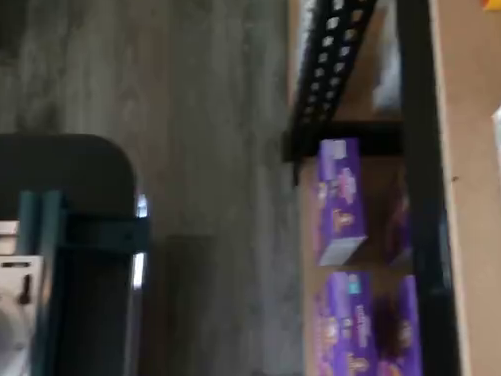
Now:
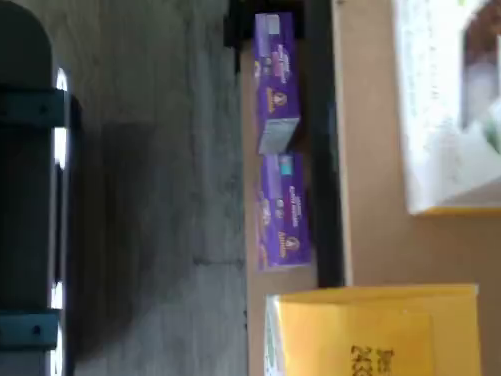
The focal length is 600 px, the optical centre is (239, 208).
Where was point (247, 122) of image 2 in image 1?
[307, 236]
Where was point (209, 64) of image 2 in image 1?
[268, 179]
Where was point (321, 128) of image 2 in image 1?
[432, 289]
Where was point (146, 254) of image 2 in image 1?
[206, 368]
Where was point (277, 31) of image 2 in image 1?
[343, 155]
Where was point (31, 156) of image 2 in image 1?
[112, 280]
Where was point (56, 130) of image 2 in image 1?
[137, 255]
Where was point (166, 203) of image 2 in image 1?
[226, 315]
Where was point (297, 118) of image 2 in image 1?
[363, 237]
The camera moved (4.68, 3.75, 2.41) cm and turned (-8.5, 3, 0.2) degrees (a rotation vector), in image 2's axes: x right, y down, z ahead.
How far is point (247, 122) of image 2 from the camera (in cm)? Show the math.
In image 1: (307, 236)
Lens distortion: small
Without the rotation = (307, 236) rotated by (8.5, -3, -0.2) degrees = (275, 147)
Disparity in x = 275 − 247 = 28 px
Pixels from centre = 275 − 239 = 36 px
Depth = (focal length × move right − pixels from centre × move ahead) ÷ disparity = (600 × 4.68 − 36 × 2.41) ÷ 28 = (2808 − 86.76) ÷ 28 = 2721.24 ÷ 28 = 97.2 cm
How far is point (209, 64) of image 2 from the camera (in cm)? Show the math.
In image 1: (268, 179)
Lens distortion: small
Without the rotation = (268, 179) rotated by (8.5, -3, -0.2) degrees = (236, 88)
Disparity in x = 236 − 209 = 27 px
Pixels from centre = 236 − 239 = -3 px
Depth = (focal length × move right − pixels from centre × move ahead) ÷ disparity = (600 × 4.68 − (-3) × 2.41) ÷ 27 = (2808 − (-7.23)) ÷ 27 = 2815.23 ÷ 27 = 104.3 cm
